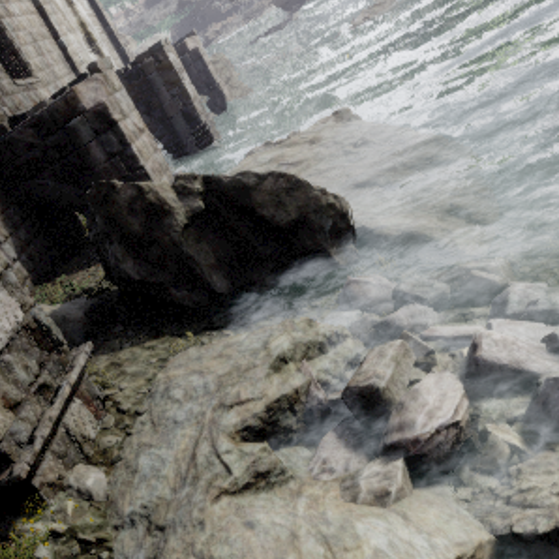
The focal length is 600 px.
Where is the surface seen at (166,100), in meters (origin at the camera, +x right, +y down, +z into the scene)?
(-4.12, -6.12, 21.78)

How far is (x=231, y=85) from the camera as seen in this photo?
3297 centimetres

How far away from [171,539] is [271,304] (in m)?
4.64

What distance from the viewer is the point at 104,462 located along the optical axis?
6.04 m

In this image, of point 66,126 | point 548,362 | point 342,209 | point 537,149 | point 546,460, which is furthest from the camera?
point 66,126

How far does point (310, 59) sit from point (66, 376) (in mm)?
27553

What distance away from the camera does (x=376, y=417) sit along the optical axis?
5691 mm

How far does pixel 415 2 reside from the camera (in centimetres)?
3094

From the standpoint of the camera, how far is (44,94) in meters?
18.0

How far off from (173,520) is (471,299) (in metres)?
4.39

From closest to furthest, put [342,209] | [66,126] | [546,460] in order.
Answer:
[546,460]
[342,209]
[66,126]

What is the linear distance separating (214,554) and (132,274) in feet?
16.9

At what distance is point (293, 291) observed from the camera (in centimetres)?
890

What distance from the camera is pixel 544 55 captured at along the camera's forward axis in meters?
16.8

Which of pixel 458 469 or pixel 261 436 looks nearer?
pixel 458 469

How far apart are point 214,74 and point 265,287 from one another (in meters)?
24.9

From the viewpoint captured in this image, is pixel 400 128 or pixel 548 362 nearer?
pixel 548 362

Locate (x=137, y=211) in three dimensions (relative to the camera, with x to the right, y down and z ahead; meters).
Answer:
(-2.08, -0.96, 8.68)

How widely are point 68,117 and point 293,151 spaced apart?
4895 millimetres

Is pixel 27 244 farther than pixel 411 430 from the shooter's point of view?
Yes

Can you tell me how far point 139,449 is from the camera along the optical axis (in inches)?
237

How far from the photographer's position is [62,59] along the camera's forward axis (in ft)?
70.5

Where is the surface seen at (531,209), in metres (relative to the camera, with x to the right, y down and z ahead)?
(3.46, -0.90, 9.45)
